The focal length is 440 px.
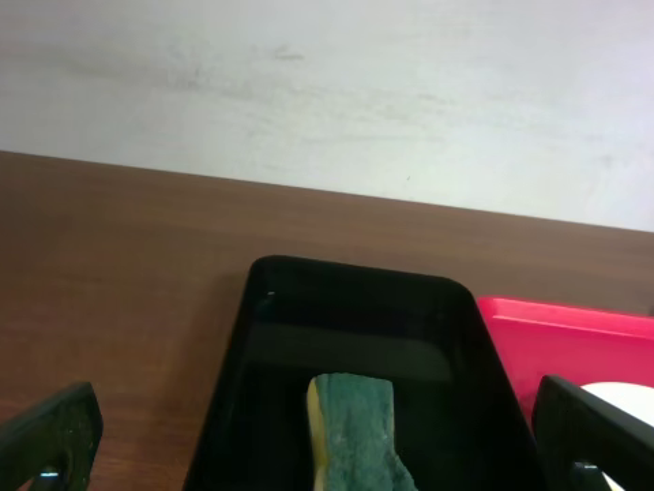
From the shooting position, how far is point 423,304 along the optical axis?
39.3 centimetres

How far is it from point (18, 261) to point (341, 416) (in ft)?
1.081

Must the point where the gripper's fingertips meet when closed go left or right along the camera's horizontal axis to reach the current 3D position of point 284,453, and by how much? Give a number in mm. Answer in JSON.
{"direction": "left", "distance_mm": 24}

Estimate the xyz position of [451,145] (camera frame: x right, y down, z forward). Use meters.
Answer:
(0.168, -0.135, 0.597)

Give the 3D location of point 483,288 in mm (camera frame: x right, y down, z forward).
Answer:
(164, 45, 468)

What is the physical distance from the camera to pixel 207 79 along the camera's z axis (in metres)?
0.551

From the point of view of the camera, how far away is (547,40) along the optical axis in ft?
1.748

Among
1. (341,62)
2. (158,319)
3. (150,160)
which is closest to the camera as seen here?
(158,319)

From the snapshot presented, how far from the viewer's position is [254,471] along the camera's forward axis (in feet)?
0.836

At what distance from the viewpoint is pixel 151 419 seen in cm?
27.6

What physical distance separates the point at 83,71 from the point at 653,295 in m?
0.730

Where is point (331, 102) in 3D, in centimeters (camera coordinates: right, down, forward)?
(0.6, -18.3, 56.8)

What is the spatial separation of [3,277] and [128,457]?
0.735 feet

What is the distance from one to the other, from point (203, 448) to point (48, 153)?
541mm

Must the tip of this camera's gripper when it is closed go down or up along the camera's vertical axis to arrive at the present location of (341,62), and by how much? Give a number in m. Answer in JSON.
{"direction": "up", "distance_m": 0.259}

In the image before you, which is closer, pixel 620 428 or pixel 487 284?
pixel 620 428

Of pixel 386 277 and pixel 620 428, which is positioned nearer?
pixel 620 428

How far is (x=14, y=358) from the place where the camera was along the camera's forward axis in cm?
30.1

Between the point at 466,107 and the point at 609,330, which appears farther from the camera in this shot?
the point at 466,107

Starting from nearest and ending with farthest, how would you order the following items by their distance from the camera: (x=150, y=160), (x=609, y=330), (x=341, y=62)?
(x=609, y=330) < (x=341, y=62) < (x=150, y=160)

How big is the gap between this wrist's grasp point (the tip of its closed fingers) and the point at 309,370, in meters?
0.240

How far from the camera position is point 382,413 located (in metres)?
0.268

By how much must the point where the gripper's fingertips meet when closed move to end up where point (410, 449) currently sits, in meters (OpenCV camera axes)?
(0.056, 0.096, 0.186)

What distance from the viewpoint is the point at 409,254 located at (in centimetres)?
50.7

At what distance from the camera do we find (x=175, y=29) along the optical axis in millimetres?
521

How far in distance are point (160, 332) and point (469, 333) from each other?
0.246m

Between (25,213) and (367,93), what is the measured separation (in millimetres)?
418
